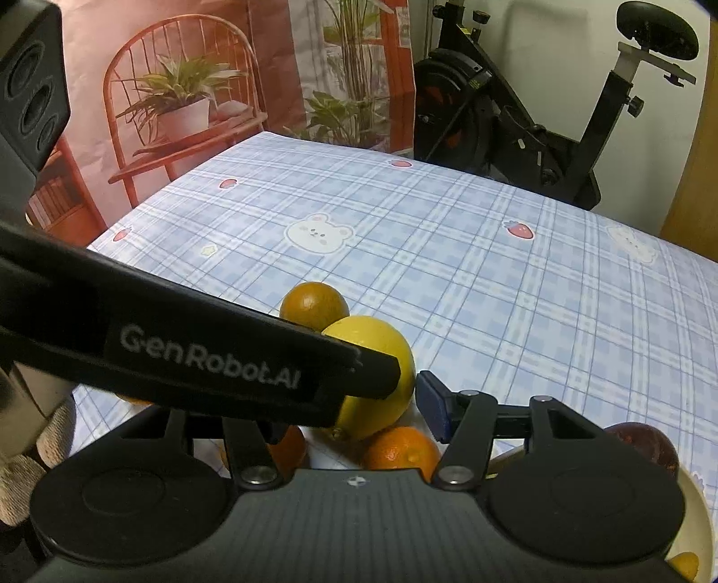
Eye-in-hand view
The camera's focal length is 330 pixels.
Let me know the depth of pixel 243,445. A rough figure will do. 3 inches or so.
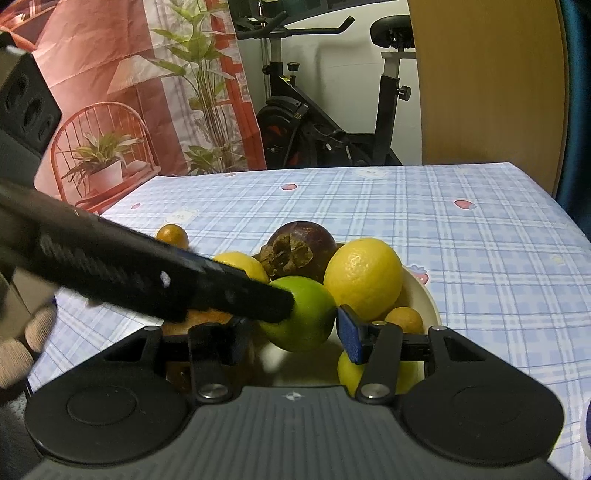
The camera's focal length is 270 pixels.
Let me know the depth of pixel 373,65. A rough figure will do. 38 inches or so.
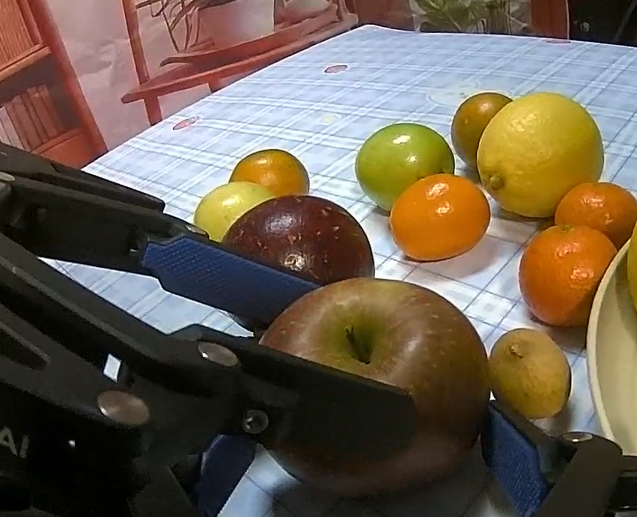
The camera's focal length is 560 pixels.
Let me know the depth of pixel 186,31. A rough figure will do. 35 inches or so.
